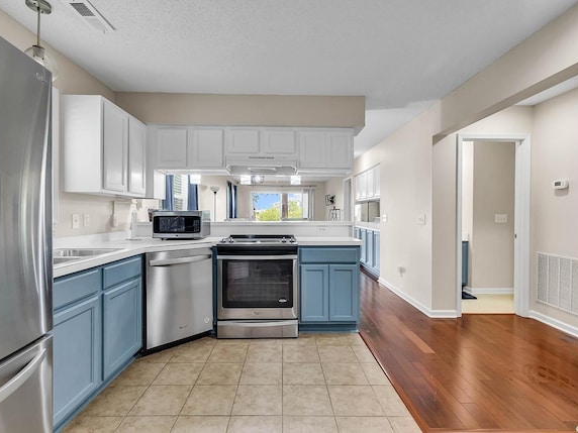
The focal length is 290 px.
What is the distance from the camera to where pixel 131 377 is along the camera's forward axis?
2136mm

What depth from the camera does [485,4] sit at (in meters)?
1.85

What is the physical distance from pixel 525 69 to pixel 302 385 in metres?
2.82

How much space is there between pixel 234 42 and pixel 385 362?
278 centimetres

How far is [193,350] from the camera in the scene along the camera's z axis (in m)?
2.57

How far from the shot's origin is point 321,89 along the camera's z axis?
3.10 metres

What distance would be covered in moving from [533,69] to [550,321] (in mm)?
2637

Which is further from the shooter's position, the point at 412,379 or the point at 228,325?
the point at 228,325

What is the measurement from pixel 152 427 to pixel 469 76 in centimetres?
371

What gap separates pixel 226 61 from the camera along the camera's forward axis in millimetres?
2508

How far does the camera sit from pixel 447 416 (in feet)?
5.80

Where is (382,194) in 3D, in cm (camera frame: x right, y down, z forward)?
(160, -38, 508)

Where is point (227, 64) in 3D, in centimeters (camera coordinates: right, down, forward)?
(-54, -134, 256)

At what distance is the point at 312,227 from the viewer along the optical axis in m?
3.53

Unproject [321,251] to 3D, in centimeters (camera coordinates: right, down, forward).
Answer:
(33, 35, 295)

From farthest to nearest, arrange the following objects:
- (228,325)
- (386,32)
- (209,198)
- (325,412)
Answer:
(209,198), (228,325), (386,32), (325,412)

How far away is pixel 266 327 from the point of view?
2836 mm

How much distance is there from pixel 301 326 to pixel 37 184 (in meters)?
2.50

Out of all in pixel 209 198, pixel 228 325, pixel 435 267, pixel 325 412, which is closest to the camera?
pixel 325 412

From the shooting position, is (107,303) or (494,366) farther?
(494,366)

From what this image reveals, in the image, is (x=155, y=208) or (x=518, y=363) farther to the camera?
(x=155, y=208)

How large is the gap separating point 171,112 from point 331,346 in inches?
115

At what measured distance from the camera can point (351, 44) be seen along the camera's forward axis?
7.47 feet
